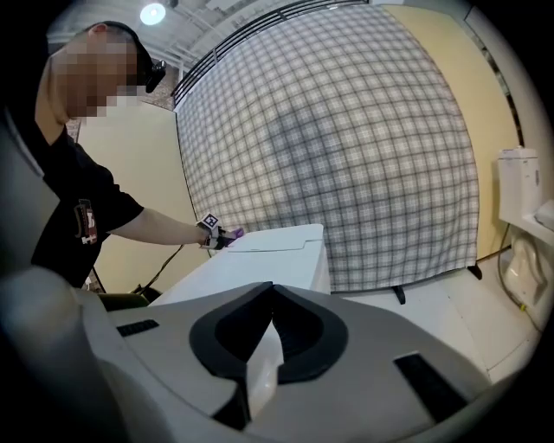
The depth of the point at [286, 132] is 55.4 centimetres.
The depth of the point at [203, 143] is 80.4 centimetres.
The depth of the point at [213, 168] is 81.5 centimetres.
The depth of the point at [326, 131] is 48.9 centimetres.
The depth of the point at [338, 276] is 63.8 centimetres.
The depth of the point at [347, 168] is 49.9 centimetres.
